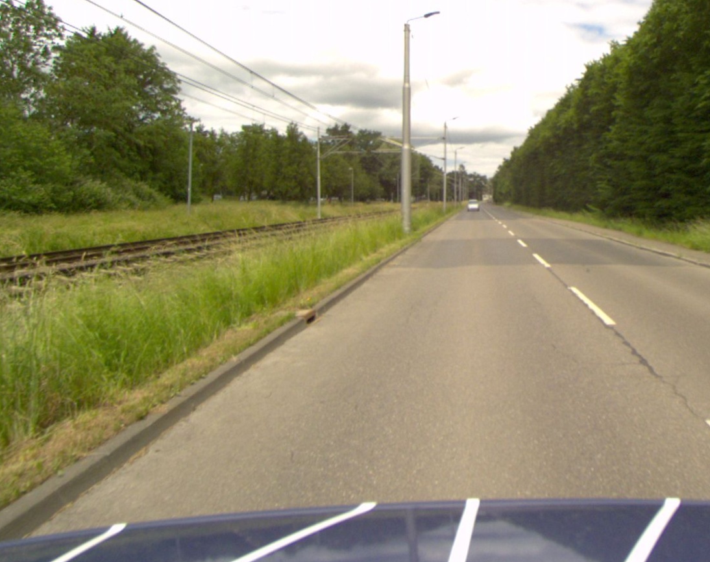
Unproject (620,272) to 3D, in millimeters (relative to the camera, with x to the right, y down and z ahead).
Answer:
(5956, -125, 12344)

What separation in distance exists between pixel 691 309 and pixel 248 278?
21.4 feet

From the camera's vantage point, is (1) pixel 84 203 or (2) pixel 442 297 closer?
(2) pixel 442 297

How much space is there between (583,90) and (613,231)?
753 inches

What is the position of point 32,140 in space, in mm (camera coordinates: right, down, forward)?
(-17129, -7927, 36062)

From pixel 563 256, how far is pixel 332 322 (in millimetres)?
9903

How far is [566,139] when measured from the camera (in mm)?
52908

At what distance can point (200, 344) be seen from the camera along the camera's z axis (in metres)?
6.65

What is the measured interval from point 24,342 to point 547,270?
10376 mm

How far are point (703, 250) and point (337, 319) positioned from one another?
42.1 feet

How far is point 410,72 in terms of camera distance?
23226 millimetres

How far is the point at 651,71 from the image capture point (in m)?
24.7

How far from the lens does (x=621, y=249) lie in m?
18.4

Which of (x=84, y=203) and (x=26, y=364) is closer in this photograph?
(x=26, y=364)

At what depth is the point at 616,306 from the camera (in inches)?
334

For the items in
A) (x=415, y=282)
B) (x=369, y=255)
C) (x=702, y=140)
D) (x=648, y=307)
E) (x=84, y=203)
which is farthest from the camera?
(x=84, y=203)

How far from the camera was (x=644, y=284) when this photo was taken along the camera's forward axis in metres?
10.5

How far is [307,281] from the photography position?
10.1m

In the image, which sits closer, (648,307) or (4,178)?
(648,307)

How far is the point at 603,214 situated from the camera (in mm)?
37671

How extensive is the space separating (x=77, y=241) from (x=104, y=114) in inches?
846

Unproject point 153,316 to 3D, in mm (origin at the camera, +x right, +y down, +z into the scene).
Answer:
(-2003, 325, 6854)

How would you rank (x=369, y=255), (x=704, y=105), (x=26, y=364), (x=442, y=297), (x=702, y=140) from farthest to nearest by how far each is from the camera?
(x=702, y=140) → (x=704, y=105) → (x=369, y=255) → (x=442, y=297) → (x=26, y=364)
